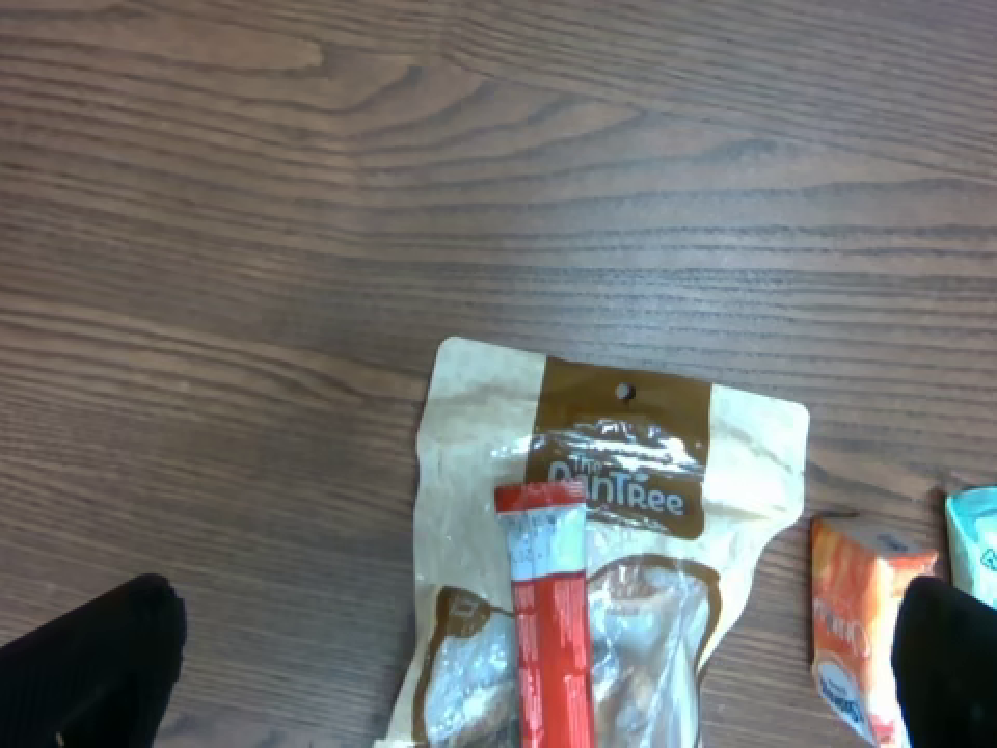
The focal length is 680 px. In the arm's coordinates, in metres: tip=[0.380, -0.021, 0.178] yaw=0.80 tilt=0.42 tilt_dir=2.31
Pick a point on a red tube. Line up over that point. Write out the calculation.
Red tube: pixel (539, 508)
Where the gripper would land: (517, 449)
Error right in the picture ≈ 0.008 m
Error up in the picture ≈ -0.020 m
Picture right, in the arm's axes = (cos(yaw), sin(yaw)) = (cos(0.80), sin(0.80)) = (0.697, 0.717)
Picture up, in the arm's axes = (-sin(yaw), cos(yaw)) = (-0.717, 0.697)
Move = error right * picture right + error up * picture up = 0.008 * (0.697, 0.717) + (-0.020) * (-0.717, 0.697) = (0.020, -0.008) m
Target = tip + move = (0.380, -0.021) + (0.020, -0.008) = (0.400, -0.029) m
Distance to move = sqrt(0.020^2 + (-0.008)^2) = 0.022 m
Lined up already (within 0.02 m)? 0.022 >= 0.02, so no
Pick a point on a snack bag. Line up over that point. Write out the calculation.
Snack bag: pixel (682, 449)
Where the gripper would land: (517, 449)
Error right in the picture ≈ 0.064 m
Error up in the picture ≈ 0.000 m
Picture right, in the arm's axes = (cos(yaw), sin(yaw)) = (cos(0.80), sin(0.80)) = (0.697, 0.717)
Picture up, in the arm's axes = (-sin(yaw), cos(yaw)) = (-0.717, 0.697)
Move = error right * picture right + error up * picture up = 0.064 * (0.697, 0.717) + 0.000 * (-0.717, 0.697) = (0.045, 0.046) m
Target = tip + move = (0.380, -0.021) + (0.045, 0.046) = (0.425, 0.025) m
Distance to move = sqrt(0.045^2 + 0.046^2) = 0.064 m
Lined up already (within 0.02 m)? 0.064 >= 0.02, so no
